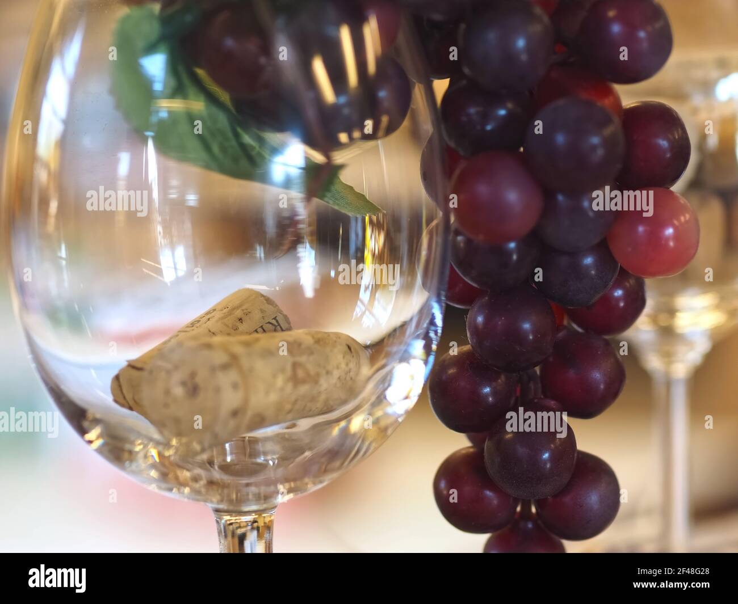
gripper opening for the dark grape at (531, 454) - 1.9 cm.
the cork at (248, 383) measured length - 4.2 cm.
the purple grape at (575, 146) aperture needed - 1.9 cm.
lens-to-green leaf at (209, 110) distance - 22.2 cm.
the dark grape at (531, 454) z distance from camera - 24.2 cm.
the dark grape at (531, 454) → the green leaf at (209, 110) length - 9.5 cm.
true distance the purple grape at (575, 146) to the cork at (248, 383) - 7.4 cm.
